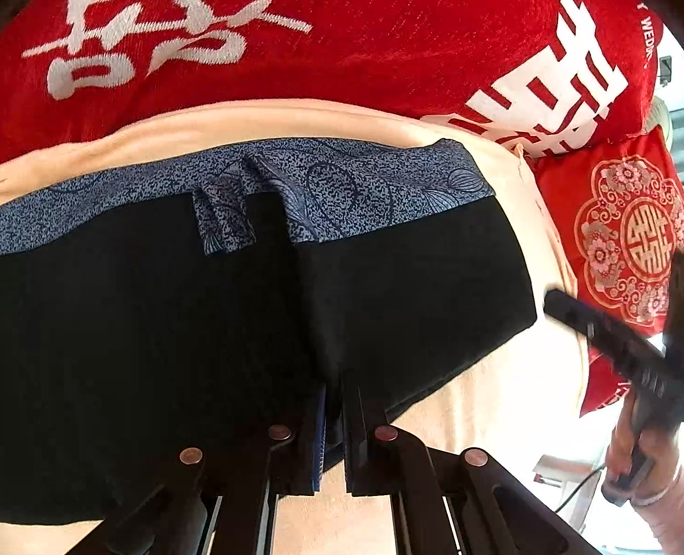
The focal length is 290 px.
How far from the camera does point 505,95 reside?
228mm

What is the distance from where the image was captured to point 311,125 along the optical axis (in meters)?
0.20

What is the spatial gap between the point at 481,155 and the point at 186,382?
0.38 meters

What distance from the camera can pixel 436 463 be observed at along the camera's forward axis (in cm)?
6.5

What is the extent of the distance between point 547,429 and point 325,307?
0.37 meters

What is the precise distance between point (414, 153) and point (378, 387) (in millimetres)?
172

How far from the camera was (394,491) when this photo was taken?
5.8cm

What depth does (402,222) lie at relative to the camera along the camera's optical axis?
0.17 meters

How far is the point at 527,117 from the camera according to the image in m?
0.27

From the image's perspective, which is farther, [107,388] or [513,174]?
[513,174]

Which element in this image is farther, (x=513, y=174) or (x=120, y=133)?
(x=513, y=174)

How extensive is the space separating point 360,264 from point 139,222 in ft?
0.42

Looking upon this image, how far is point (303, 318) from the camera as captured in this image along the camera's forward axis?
5.45 inches

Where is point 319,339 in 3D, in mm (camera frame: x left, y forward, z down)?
(11, 136, 30)

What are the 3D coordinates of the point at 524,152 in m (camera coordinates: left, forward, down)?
(-0.307, 0.376, -0.217)

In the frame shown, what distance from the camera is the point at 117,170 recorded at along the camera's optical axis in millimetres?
125

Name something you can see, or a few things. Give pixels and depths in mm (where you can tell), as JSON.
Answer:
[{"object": "black pants", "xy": [155, 338], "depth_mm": 117}, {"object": "red patterned cushion", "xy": [629, 231]}, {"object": "cream towel", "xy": [494, 403], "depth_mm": 226}, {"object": "blue patterned waistband", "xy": [360, 194], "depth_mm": 167}]
